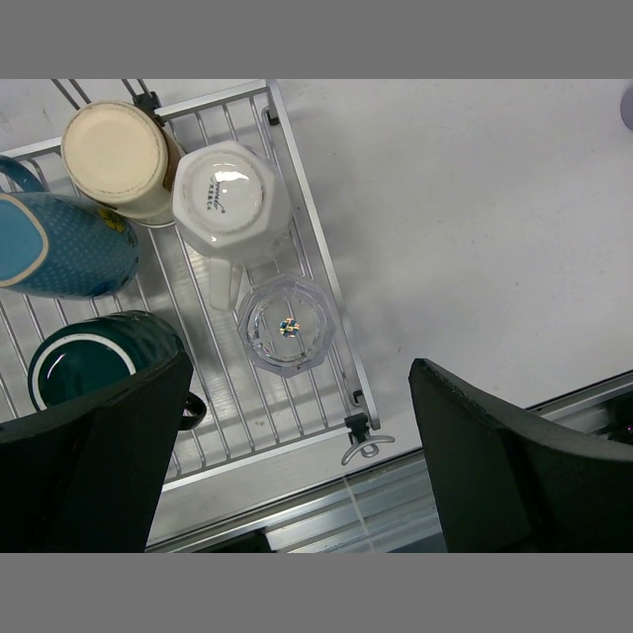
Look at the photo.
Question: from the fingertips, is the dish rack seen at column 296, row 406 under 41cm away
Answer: Yes.

